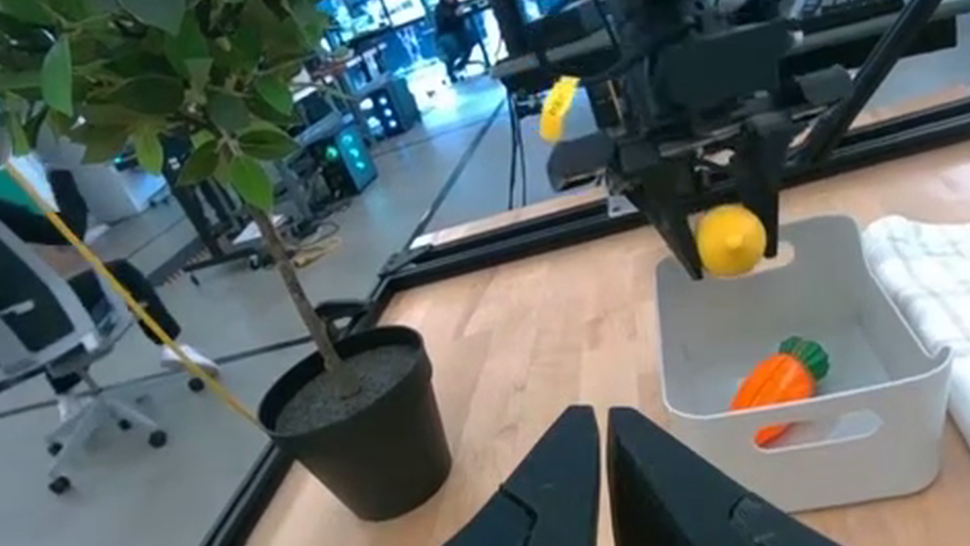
Tell me the distance from the camera to the small round yellow fruit. (in inches) Reply in plain English. Answer: Somewhere near 15 inches.
is the small round yellow fruit over 0.88 inches wide
(Y/N) Answer: Y.
What's the camera's distance to the carrot (inches)? Reply in plain English. Answer: 16 inches.
